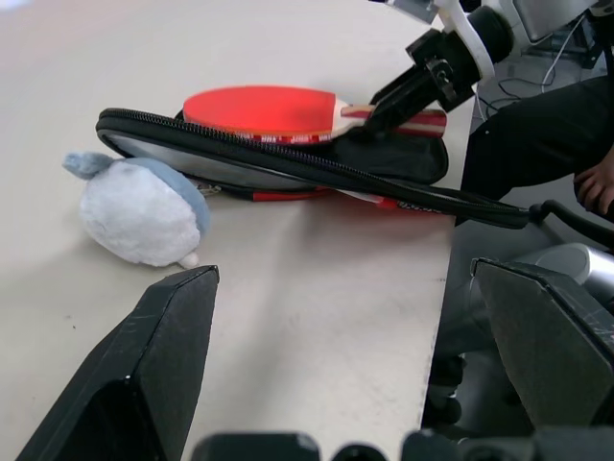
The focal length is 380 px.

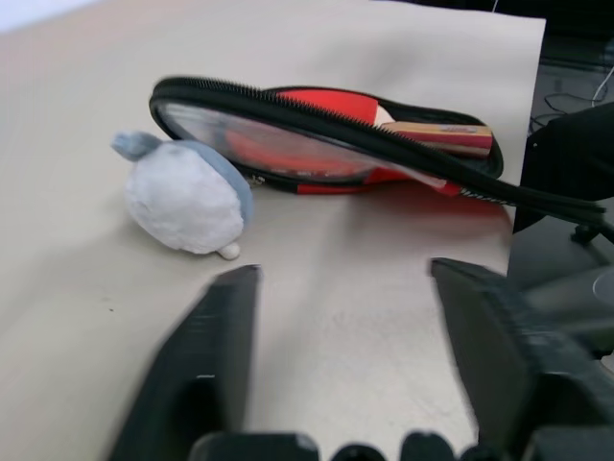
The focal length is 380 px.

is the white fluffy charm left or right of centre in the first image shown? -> Left.
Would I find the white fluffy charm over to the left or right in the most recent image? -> Left.
